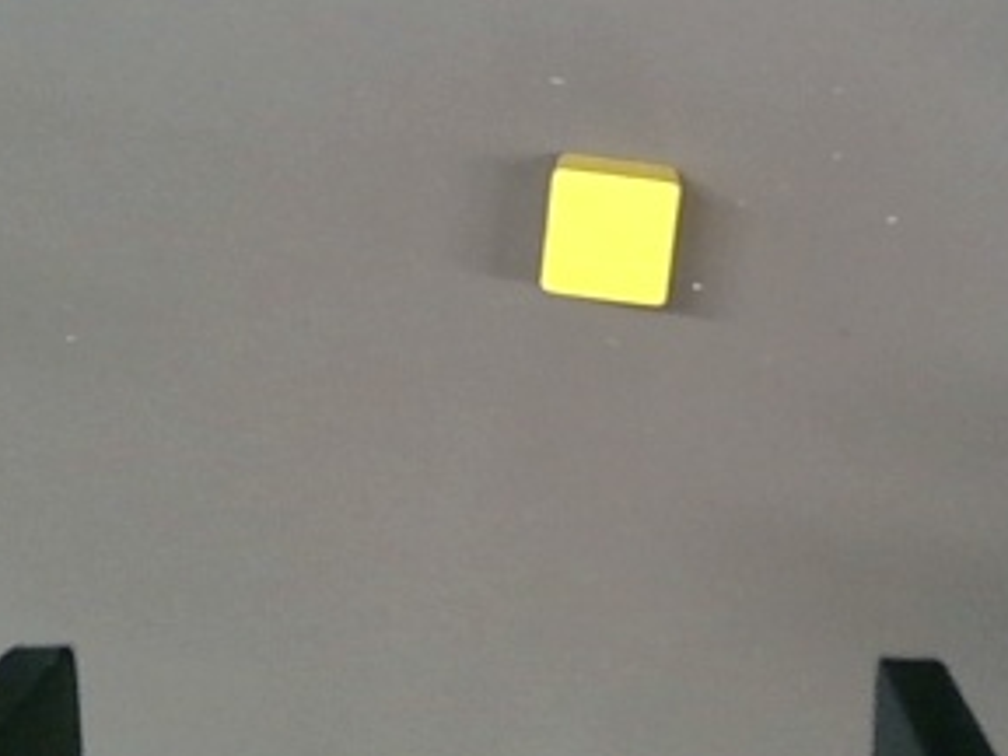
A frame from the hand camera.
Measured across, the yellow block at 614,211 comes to 4.9cm.
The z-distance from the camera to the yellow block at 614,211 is 53.1cm.
